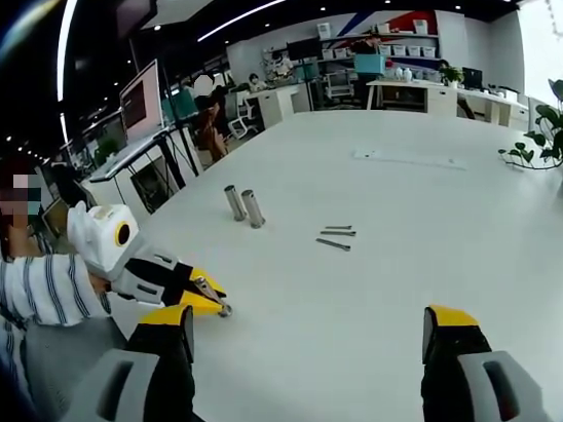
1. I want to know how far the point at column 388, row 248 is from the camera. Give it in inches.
10.3 in.
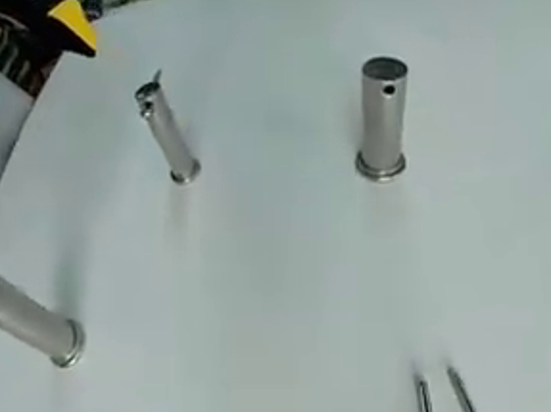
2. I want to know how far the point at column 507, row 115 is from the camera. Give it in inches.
8.8 in.
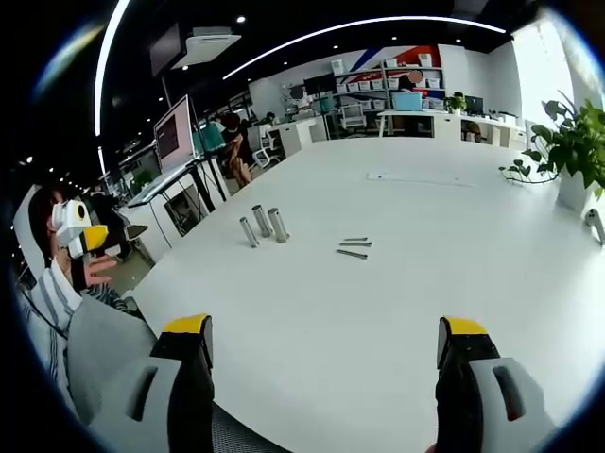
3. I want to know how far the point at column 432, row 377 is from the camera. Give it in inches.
5.2 in.
